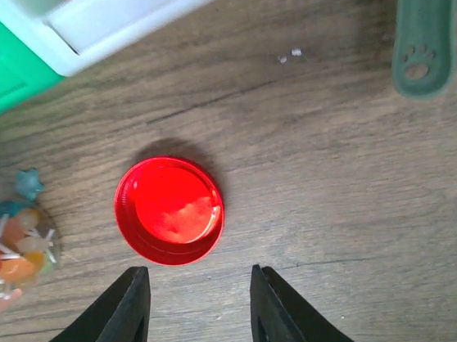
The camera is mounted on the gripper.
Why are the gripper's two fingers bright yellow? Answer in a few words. They're black, not yellow.
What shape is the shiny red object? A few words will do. Round, like a disc
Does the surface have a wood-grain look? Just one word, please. Yes
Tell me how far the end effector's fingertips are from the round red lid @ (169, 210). about 101 mm
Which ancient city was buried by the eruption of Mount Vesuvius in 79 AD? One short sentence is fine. Pompeii was buried by the eruption of Mount Vesuvius.
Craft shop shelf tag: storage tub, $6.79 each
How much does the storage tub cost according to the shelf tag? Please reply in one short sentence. The storage tub costs $6.79.
